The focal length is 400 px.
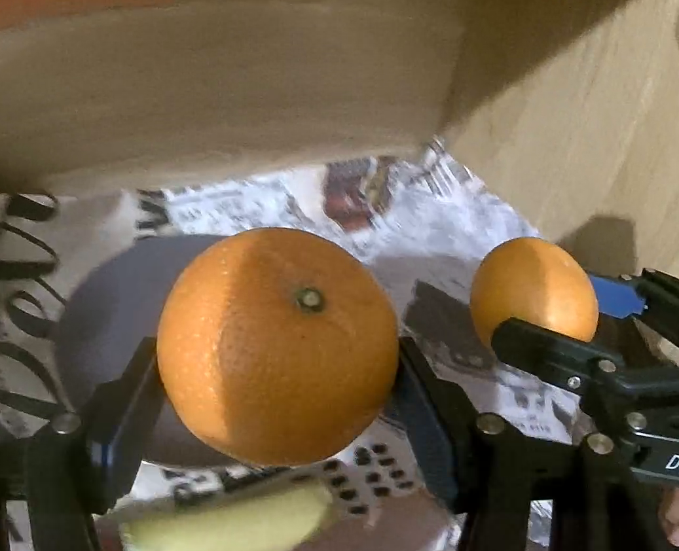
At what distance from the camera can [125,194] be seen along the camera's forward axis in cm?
28.3

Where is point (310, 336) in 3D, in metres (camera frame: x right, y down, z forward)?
(-0.007, 0.015, 0.096)

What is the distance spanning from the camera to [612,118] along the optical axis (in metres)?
0.28

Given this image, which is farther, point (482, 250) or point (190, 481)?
point (482, 250)

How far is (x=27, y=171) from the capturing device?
0.819 feet

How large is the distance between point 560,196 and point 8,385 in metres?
0.49

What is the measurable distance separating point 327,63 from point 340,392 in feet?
1.08

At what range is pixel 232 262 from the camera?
0.337 feet

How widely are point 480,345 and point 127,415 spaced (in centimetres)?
29.2

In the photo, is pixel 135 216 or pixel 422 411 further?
pixel 135 216

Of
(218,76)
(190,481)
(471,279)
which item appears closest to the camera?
(190,481)

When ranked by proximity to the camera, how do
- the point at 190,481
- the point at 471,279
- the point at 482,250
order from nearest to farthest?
the point at 190,481 < the point at 471,279 < the point at 482,250

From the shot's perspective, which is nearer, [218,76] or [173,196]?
[218,76]

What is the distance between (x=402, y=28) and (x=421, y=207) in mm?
205

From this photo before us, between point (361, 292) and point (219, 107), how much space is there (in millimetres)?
274

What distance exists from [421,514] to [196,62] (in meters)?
0.36

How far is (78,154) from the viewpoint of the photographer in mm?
270

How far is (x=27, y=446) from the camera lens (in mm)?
56

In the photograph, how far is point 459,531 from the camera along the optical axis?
200 mm

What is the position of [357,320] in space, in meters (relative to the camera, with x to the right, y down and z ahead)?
(0.005, 0.012, 0.104)

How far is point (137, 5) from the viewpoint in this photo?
0.22 m

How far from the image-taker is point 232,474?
0.682 ft

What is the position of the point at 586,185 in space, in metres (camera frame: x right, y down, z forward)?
(0.236, -0.077, 0.322)
